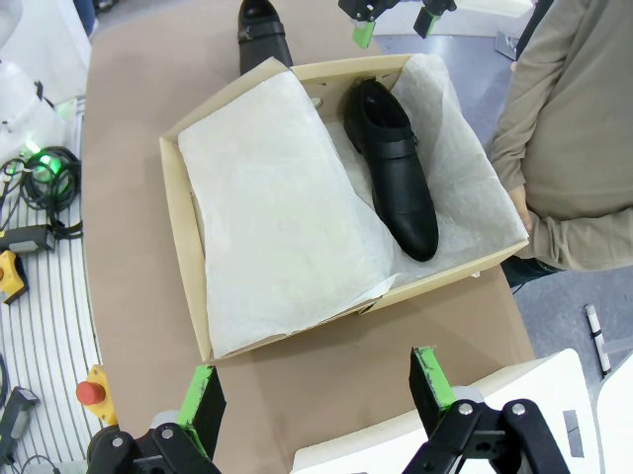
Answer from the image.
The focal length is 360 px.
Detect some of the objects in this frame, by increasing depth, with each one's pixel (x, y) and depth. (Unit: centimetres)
white tissue paper: [295, 239], 39.8 cm
red emergency stop button: [88, 393], 42.3 cm
yellow device: [94, 393], 43.1 cm
black leather shoe: [376, 124], 49.4 cm
cardboard shoe box: [327, 84], 49.6 cm
yellow device: [13, 282], 51.3 cm
black leather shoe: [261, 32], 53.2 cm
white marker: [590, 311], 133.9 cm

